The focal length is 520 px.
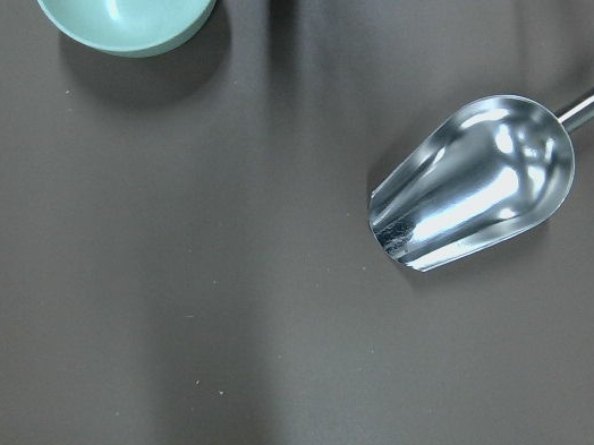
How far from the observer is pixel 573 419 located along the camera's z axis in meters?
0.381

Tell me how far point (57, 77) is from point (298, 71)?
0.188 m

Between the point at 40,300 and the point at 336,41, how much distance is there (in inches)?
11.86

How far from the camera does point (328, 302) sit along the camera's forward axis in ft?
1.294

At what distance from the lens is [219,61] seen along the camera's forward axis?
410mm

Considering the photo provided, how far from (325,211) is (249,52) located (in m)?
0.137

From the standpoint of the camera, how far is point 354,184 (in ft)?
1.311

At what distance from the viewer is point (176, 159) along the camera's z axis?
0.406 m

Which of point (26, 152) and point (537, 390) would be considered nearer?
point (537, 390)

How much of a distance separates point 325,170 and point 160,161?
127mm

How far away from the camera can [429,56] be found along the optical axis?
403 mm

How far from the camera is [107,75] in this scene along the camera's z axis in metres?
0.413

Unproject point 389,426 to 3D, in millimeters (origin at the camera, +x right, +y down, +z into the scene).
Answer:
(69, 151, 387)

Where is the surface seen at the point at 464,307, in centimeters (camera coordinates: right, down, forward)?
(12.5, 6.4, 39.0)

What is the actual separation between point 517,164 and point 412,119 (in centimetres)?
8.5

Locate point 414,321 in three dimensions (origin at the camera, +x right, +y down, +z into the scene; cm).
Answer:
(8.8, 7.4, 39.1)

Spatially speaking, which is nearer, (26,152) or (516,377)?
(516,377)

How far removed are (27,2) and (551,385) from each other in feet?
1.638

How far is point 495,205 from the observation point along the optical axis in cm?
36.8

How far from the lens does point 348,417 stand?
1.274ft
